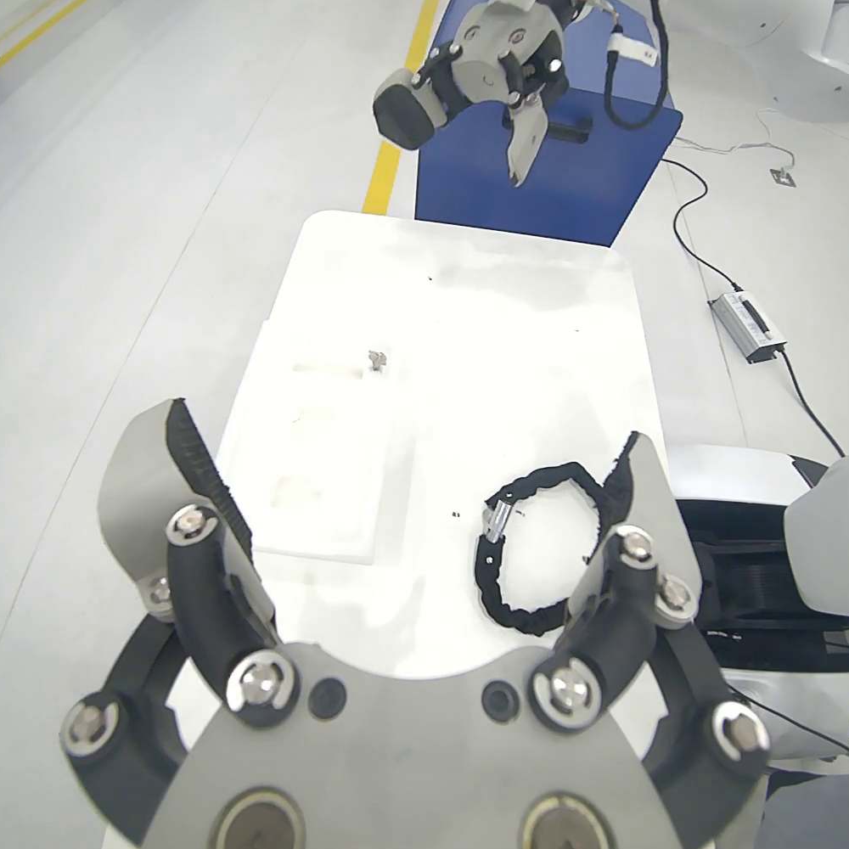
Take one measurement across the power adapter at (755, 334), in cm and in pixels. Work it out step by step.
Real size ≈ 28.7 cm
Endpoints: (726, 293), (772, 358)
Size in the image = √((772 − 726)² + (358 − 293)²) = 80 px
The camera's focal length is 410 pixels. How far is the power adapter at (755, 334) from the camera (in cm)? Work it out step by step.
Distance = focal length × real size / size in the image = 410 × 28.7 / 80 = 147.1 cm
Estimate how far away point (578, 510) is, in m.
0.51
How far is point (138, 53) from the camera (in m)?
2.17
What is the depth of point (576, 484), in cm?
52.8
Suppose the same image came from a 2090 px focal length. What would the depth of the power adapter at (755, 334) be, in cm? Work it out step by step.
Distance = focal length × real size / size in the image = 2090 × 28.7 / 80 = 749.8 cm
